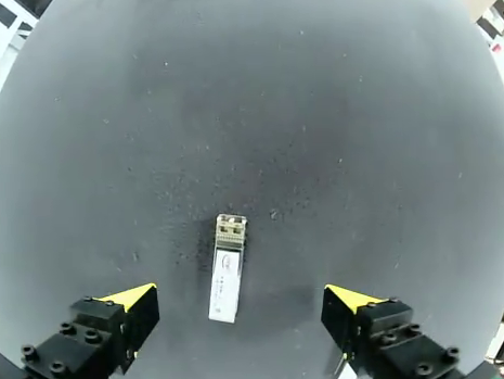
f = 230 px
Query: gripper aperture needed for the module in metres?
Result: My estimate is 0.014 meters.
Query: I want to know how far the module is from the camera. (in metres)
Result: It's roughly 0.107 meters from the lens.
